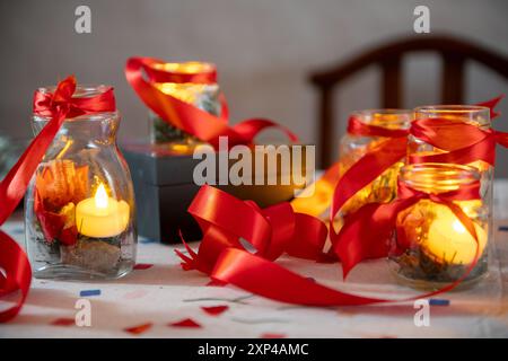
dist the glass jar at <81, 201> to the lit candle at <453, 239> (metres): 0.254
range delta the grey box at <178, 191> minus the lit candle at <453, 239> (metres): 0.168
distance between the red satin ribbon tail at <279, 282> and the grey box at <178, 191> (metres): 0.186
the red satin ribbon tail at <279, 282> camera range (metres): 0.732
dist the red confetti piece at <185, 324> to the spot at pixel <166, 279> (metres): 0.097
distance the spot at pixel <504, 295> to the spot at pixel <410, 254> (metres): 0.068
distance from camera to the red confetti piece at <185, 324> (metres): 0.690
